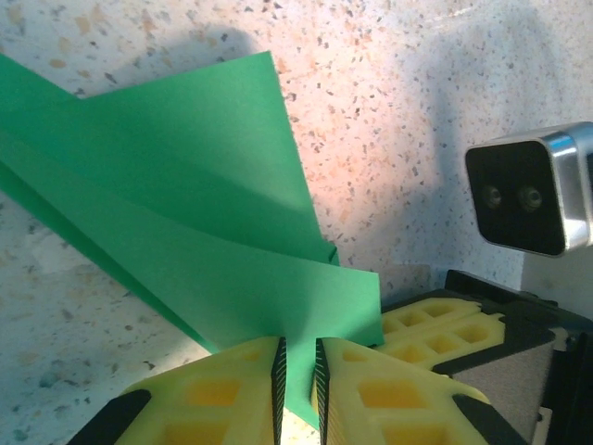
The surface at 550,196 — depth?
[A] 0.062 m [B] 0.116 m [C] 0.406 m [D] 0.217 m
B
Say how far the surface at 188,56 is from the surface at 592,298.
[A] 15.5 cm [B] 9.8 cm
A
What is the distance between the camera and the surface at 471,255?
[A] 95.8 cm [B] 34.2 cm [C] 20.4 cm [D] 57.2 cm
C
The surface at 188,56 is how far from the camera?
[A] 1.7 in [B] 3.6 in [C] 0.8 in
B
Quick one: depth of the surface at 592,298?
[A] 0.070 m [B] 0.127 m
B
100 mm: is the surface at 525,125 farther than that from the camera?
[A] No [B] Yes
B
